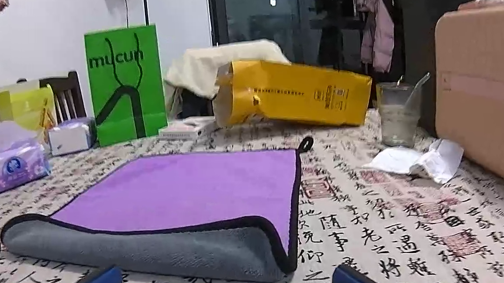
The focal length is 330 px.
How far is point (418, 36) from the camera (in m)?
0.56
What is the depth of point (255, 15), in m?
2.04
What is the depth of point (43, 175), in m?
0.53
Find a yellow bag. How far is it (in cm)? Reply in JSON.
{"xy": [262, 89], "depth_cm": 57.7}
